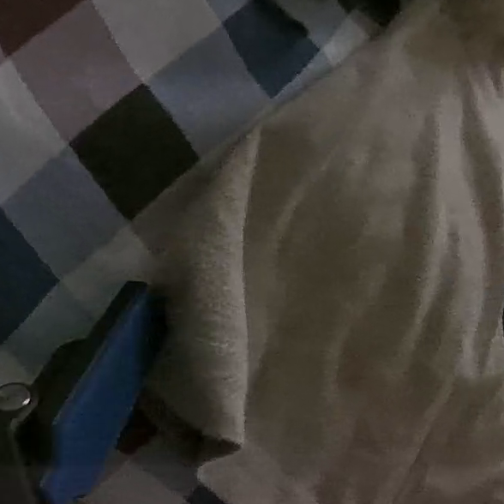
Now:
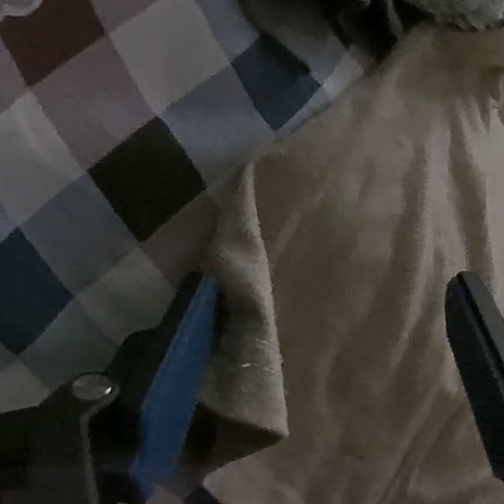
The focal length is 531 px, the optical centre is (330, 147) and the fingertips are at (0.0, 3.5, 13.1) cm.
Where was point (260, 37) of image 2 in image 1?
out of view
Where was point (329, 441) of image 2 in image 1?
[339, 434]
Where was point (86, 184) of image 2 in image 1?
[68, 158]
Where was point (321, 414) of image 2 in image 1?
[330, 405]
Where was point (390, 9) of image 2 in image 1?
out of view
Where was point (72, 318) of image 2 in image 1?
[58, 303]
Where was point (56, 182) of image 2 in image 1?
[37, 156]
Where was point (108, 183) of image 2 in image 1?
[92, 156]
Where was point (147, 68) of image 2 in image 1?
[132, 32]
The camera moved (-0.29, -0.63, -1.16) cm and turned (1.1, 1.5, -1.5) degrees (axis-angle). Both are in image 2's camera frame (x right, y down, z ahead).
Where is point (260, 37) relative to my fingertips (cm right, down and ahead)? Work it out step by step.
Match in image 1: out of view, so can't triangulate
Depth: about 15.1 cm
Right of the camera = (x - centre x) * depth / focal length = (260 - 330) * 15.1 / 531 = -2.0 cm
Down from the camera = (y - centre y) * depth / focal length = (37 - 147) * 15.1 / 531 = -3.1 cm
Offset = (right, down, depth) - fingertips = (-2.0, -3.1, 15.1) - (0.0, 3.5, 13.1) = (-2.0, -6.6, 2.0) cm
Would the fingertips close on that exact spot? no
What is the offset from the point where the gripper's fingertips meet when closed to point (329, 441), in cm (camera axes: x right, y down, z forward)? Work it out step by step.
Match in image 1: (339, 434)
Lens distortion: too large to triangulate
Depth: about 16.9 cm
Right of the camera: about 0.0 cm
Down from the camera: about 10.5 cm
Offset = (right, down, depth) - fingertips = (0.0, 10.5, 16.9) - (0.0, 3.5, 13.1) = (0.0, 7.0, 3.8) cm
Would the fingertips close on that exact spot? no
